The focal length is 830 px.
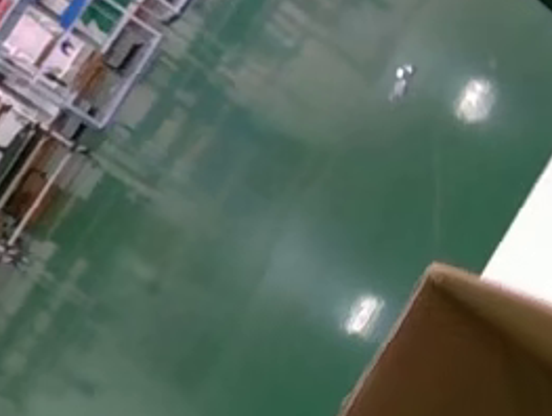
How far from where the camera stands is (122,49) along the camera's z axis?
653.3cm

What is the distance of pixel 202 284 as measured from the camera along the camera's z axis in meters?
3.412

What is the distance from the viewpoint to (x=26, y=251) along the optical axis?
6.338 meters

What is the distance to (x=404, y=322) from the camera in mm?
387

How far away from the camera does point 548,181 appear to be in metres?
0.618

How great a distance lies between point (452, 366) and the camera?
0.400m

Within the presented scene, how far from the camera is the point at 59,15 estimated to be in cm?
646.1
